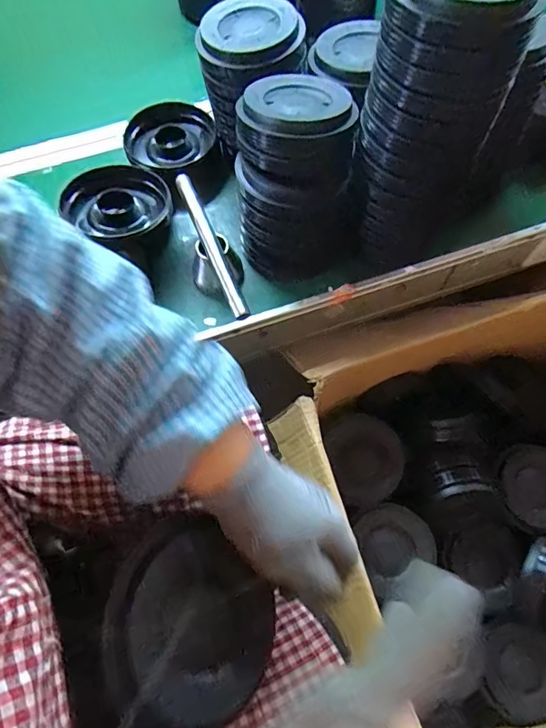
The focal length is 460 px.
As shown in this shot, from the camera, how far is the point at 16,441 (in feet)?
1.28

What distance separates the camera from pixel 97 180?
0.55 meters

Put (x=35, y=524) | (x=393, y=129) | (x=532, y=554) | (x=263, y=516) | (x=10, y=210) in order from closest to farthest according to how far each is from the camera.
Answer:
(x=10, y=210)
(x=263, y=516)
(x=35, y=524)
(x=393, y=129)
(x=532, y=554)

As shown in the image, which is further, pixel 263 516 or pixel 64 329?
pixel 263 516

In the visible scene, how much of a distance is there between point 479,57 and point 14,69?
3.626 feet

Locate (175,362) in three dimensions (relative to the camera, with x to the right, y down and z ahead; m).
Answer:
(-0.057, -0.001, 0.269)

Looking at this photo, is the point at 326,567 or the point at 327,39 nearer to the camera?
the point at 326,567

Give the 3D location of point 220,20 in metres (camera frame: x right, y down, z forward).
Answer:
(-0.059, -0.389, 0.520)

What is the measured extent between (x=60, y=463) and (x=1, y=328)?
0.17 m

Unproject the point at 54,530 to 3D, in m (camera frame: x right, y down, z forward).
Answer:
(-0.168, 0.128, 0.353)

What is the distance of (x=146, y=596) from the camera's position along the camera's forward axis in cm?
27.3

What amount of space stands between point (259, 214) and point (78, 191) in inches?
8.66

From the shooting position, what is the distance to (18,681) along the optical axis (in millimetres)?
209

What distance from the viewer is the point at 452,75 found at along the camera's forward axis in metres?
0.40

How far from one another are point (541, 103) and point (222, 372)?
59.6 centimetres

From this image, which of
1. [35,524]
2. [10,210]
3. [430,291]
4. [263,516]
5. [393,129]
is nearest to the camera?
[10,210]

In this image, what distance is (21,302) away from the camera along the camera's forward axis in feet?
0.78

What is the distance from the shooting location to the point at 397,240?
554 mm

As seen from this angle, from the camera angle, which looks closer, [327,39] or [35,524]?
[35,524]

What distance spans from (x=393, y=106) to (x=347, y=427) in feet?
1.33

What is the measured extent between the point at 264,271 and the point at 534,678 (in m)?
0.63

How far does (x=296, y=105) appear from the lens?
0.47 metres

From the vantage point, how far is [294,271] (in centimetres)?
56.1
